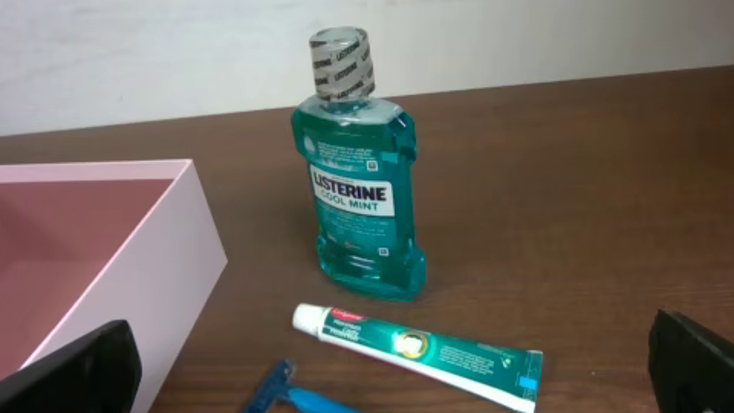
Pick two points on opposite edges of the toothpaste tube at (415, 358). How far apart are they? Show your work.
Actual size: about 12.7 cm
Opposite edges: (316, 337), (538, 384)
Size in the image = sqrt((538 - 316)^2 + (384 - 337)^2) = 227 px
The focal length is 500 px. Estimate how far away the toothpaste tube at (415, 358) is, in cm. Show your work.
Distance from the camera = focal length * actual size / size in the image = 500 * 12.7 / 227 = 28.0 cm
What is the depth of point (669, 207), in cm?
37.8
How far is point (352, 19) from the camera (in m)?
0.577
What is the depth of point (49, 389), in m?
0.070
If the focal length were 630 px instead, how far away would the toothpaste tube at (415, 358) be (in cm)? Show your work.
Distance from the camera = focal length * actual size / size in the image = 630 * 12.7 / 227 = 35.2 cm
